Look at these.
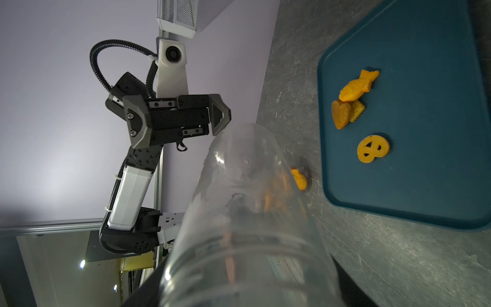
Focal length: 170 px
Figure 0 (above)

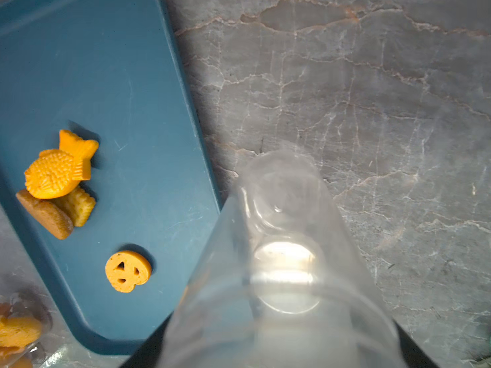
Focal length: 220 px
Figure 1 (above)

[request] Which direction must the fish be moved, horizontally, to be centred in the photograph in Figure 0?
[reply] left
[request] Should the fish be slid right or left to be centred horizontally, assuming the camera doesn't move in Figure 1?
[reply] right
